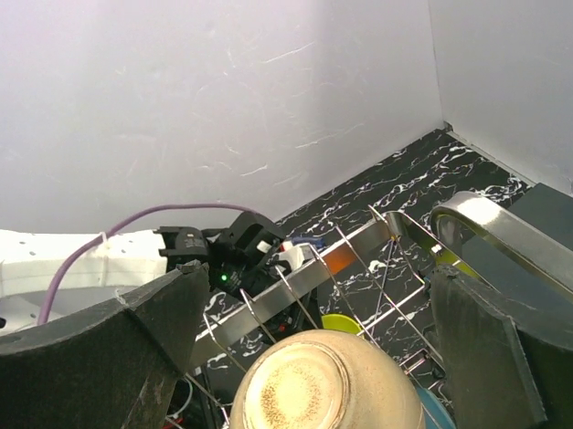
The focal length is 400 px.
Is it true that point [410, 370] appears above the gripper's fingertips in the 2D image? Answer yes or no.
No.
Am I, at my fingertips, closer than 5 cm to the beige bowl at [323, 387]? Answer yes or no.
No.
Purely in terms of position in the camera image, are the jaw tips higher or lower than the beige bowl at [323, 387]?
Higher.
